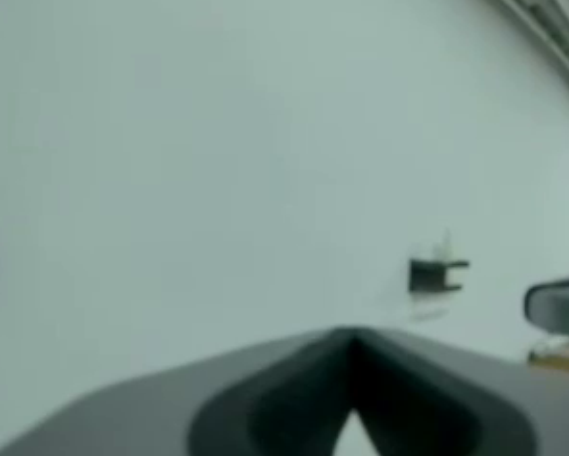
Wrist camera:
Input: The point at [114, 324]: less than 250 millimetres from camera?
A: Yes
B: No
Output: B: No
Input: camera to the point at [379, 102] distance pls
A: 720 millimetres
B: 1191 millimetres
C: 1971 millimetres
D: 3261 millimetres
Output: A: 720 millimetres
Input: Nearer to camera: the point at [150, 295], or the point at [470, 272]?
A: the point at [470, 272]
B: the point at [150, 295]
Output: B: the point at [150, 295]
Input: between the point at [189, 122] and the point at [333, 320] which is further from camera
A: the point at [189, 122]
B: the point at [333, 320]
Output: B: the point at [333, 320]
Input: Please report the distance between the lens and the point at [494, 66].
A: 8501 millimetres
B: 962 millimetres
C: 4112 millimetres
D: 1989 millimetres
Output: B: 962 millimetres
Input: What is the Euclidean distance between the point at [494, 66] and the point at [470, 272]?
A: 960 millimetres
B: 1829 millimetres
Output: A: 960 millimetres
